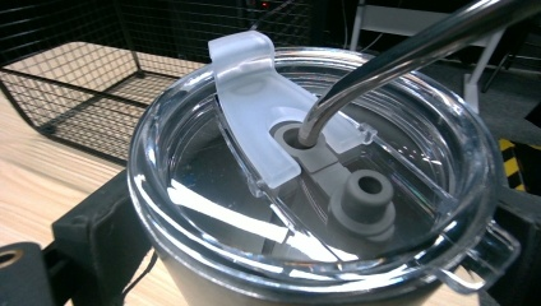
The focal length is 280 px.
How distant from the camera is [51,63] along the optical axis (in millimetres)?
560

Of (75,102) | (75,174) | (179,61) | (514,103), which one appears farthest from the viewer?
(514,103)

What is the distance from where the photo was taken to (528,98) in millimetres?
1720

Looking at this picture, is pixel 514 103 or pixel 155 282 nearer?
pixel 155 282

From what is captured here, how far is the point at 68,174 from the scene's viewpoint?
32.4 centimetres

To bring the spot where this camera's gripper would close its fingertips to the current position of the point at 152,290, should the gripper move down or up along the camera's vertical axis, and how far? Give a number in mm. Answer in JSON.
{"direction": "down", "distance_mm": 103}

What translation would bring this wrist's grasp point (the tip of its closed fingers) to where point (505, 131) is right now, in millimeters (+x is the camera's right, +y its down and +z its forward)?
(1259, -125, 1360)

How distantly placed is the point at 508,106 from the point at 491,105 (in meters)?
0.093

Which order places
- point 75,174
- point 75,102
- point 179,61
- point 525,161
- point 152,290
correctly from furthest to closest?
point 525,161
point 179,61
point 75,102
point 75,174
point 152,290

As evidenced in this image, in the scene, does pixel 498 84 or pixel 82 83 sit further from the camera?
pixel 498 84

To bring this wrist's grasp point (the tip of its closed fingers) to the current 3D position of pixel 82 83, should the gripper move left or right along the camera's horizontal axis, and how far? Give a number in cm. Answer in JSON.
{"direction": "left", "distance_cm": 34.3}

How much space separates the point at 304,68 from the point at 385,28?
1.851 meters

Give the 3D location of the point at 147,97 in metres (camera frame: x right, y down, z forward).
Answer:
(-0.200, -0.092, 0.454)

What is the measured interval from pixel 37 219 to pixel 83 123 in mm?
167

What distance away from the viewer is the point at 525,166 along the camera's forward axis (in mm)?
1233

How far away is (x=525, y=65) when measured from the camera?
6.437ft

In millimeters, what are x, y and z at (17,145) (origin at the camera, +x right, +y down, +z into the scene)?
(-334, -10, 364)

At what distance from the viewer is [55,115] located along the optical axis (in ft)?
1.340

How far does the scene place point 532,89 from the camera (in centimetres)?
181.0

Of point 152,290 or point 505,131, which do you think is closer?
point 152,290

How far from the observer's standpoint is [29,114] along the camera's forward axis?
39.9 centimetres

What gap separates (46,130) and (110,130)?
0.085 meters

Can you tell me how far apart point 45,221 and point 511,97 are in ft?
7.624

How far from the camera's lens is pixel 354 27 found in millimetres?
1740

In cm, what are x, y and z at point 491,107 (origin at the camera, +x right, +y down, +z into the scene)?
(133.7, -27.7, 165.0)

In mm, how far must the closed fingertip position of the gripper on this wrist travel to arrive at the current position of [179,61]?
508

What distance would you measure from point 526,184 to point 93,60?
5.221ft
